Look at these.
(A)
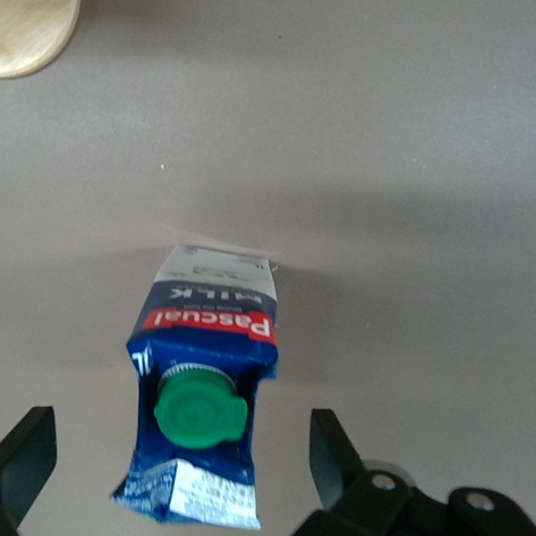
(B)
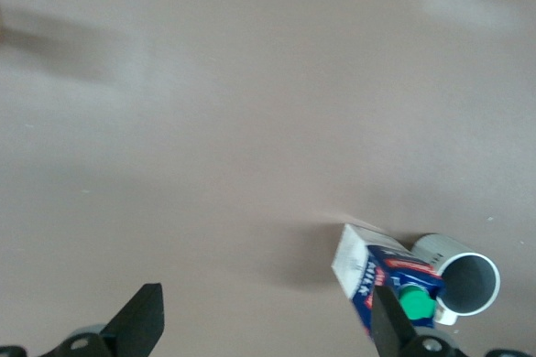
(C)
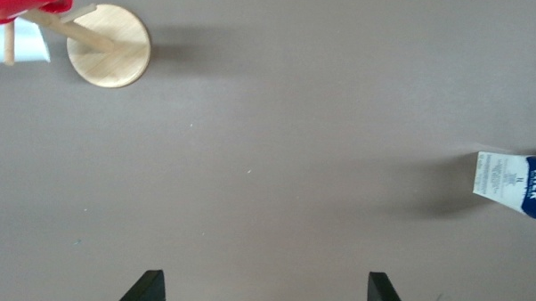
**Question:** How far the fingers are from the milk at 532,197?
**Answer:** Approximately 0.441 m

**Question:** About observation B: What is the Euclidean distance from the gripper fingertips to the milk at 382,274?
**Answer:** Approximately 0.233 m

